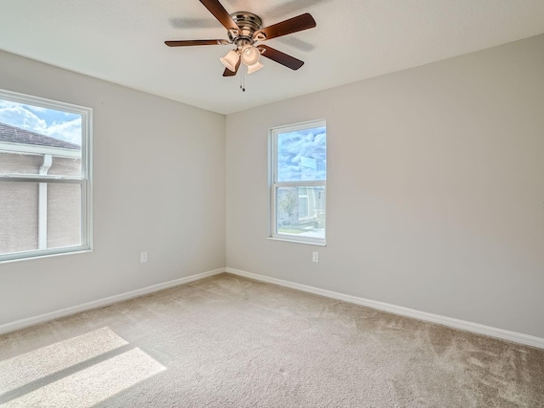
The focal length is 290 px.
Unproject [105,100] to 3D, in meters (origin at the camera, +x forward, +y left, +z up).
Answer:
(3.15, 1.79, 1.11)

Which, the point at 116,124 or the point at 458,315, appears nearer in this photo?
the point at 458,315

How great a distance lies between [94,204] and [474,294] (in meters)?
3.77

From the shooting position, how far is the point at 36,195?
2.77 meters

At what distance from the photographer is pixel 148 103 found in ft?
11.6

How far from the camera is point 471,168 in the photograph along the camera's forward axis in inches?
101

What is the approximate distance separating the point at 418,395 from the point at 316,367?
631 mm

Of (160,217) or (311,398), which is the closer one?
(311,398)

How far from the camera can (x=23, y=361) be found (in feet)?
6.82

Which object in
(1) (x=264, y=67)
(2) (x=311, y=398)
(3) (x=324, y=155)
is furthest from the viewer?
(3) (x=324, y=155)

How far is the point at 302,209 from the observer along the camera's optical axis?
3.79 m

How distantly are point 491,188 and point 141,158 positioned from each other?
11.7ft

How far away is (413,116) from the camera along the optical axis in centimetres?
284

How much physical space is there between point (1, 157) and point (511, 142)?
433cm

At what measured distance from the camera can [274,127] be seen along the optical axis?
392 centimetres

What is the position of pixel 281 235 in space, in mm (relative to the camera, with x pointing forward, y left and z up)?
(3981, -131, -430)

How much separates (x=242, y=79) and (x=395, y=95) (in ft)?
5.15

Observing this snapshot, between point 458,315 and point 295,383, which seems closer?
point 295,383

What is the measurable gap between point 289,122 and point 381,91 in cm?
118

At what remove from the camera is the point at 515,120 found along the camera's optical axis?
7.76 feet

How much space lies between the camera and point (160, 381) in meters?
1.87

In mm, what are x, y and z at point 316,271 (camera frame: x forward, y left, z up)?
(3543, -544, -822)

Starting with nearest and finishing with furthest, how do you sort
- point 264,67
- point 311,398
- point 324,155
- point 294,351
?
point 311,398 → point 294,351 → point 264,67 → point 324,155
